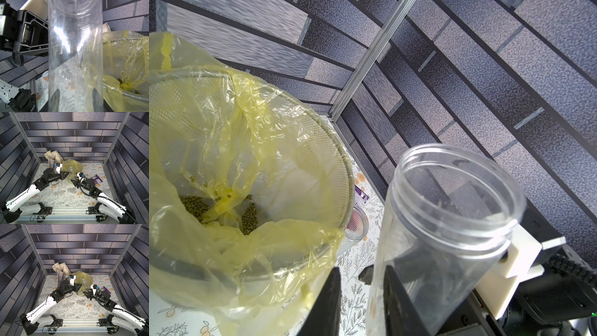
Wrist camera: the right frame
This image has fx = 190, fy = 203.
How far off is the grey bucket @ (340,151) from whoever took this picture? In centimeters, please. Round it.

28 centimeters

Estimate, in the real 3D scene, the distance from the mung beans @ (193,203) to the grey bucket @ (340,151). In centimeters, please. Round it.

23 centimeters

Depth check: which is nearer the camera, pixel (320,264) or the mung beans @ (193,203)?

pixel (320,264)

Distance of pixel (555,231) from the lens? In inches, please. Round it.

6 inches

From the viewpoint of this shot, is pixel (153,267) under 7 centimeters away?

nope

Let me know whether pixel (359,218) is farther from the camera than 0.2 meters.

yep

